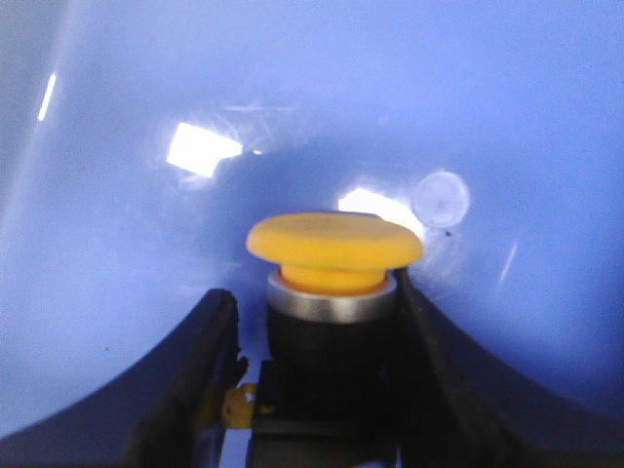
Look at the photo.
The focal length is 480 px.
the surface at column 296, row 167 depth - 128mm
more distant: the surface at column 500, row 402 or the surface at column 310, row 388 - The surface at column 310, row 388
the surface at column 419, row 189 → the surface at column 500, row 402 length - 68mm
